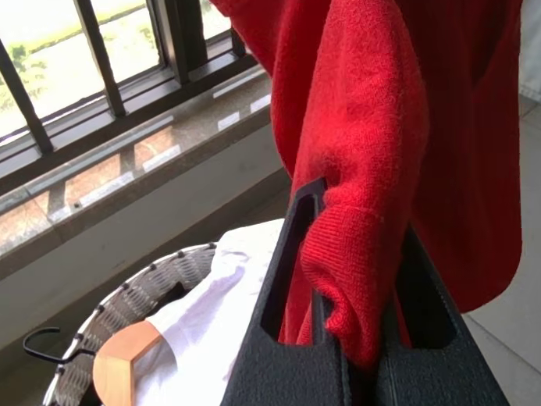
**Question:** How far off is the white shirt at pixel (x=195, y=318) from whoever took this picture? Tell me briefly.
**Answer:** Looks like 608 millimeters.

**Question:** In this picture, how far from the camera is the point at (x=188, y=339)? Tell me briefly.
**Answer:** I'd estimate 600 millimeters.

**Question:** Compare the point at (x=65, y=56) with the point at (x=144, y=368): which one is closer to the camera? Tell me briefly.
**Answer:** I'd say the point at (x=144, y=368).

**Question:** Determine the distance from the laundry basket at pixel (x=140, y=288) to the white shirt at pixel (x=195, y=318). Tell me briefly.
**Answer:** roughly 96 millimeters

